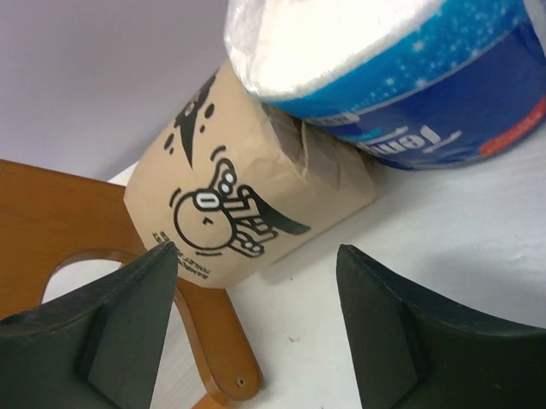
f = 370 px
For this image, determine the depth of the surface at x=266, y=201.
6.7 inches
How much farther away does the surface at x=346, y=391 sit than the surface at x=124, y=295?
4.6 inches
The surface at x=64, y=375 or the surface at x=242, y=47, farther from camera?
The surface at x=242, y=47
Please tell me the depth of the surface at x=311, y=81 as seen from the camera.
4.7 inches
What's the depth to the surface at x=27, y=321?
2.7 inches
